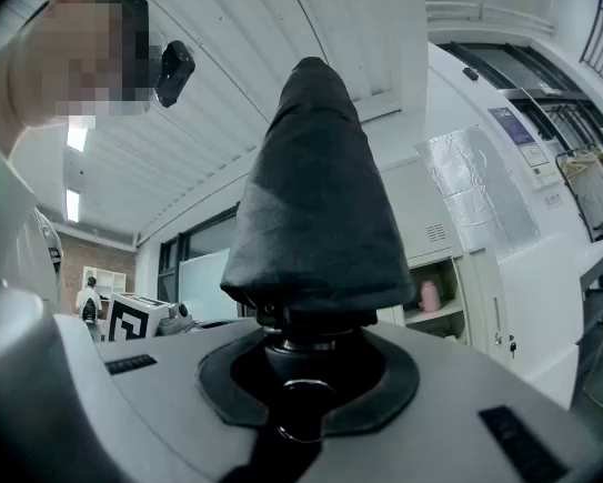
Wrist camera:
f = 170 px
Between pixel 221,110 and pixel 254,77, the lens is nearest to pixel 254,77.
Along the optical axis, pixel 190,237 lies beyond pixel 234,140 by 4.0 feet.
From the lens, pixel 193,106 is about 3.7 feet away.
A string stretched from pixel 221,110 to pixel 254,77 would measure 1.5 feet.
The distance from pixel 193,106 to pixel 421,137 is 6.7 feet.
